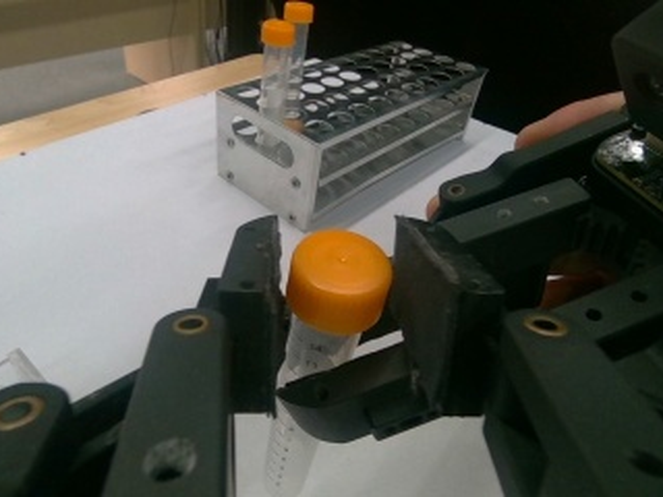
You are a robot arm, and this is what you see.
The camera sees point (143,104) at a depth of 19.5 inches.
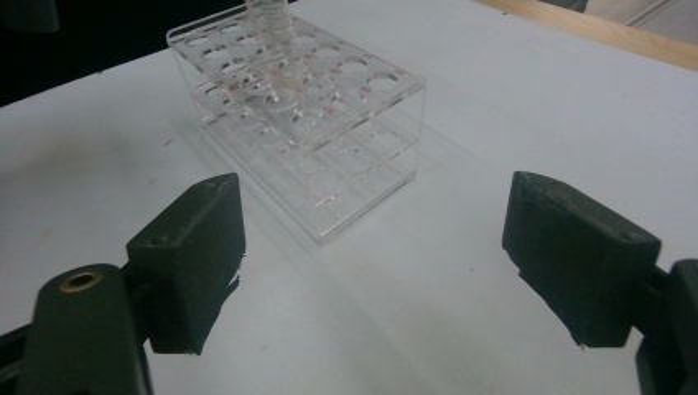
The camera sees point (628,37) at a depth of 14.9 inches.
